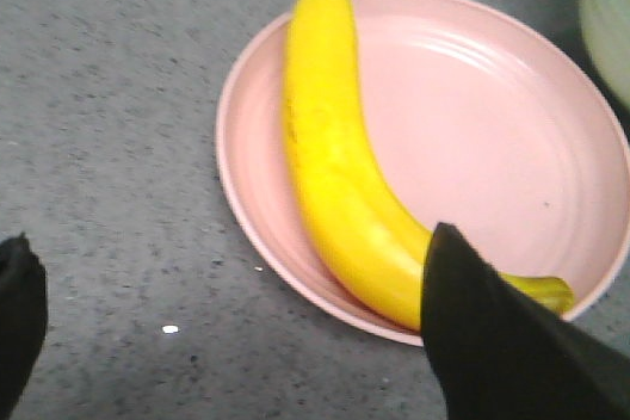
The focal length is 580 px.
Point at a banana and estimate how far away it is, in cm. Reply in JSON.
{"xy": [370, 241], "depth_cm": 23.2}
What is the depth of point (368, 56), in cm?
32.5
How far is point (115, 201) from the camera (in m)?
0.279
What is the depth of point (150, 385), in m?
0.239
